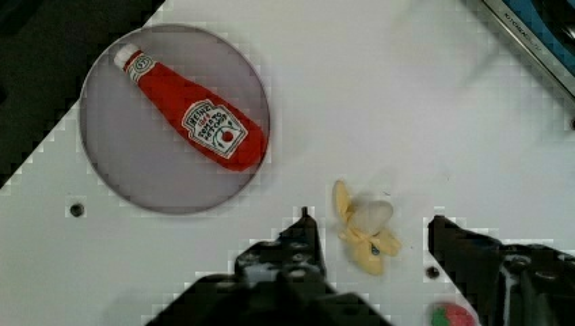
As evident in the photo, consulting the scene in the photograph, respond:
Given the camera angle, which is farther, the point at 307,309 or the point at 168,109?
the point at 168,109

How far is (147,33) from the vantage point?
1.854ft

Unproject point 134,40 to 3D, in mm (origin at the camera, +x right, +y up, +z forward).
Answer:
(-213, 159, 563)

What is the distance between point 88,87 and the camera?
550 mm

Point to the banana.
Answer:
(366,230)

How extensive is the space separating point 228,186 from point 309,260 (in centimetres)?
44.7

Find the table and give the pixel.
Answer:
(407,102)

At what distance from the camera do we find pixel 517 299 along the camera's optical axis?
0.386 ft

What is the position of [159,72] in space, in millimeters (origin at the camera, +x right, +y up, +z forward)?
(-173, 110, 538)

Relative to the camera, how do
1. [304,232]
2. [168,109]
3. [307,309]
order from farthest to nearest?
[168,109] → [304,232] → [307,309]

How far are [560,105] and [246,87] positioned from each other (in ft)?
1.38

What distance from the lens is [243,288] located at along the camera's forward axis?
108 millimetres

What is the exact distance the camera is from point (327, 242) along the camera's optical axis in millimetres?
560

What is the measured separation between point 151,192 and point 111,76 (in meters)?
0.16

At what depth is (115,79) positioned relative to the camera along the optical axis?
56.0cm

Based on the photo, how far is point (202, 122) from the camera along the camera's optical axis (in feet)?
1.72

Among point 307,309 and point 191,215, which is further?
point 191,215

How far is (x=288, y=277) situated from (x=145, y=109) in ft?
1.68

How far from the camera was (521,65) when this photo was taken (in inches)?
22.01
